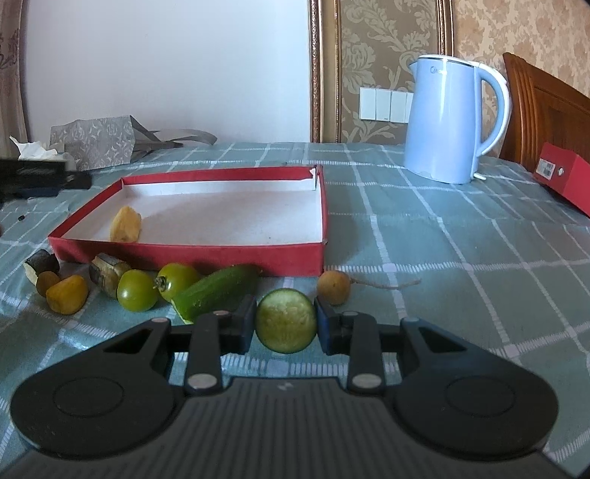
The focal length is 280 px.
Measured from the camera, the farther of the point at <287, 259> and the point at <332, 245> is the point at <332, 245>.
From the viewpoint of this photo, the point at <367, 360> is three inches away.
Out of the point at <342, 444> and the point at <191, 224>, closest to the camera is the point at <342, 444>.
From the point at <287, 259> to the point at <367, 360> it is six inches.
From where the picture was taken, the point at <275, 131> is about thirty-two inches away.
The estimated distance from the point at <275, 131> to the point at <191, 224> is twenty-three inches.
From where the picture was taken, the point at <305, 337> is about five inches away.
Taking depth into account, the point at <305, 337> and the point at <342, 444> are three inches apart.
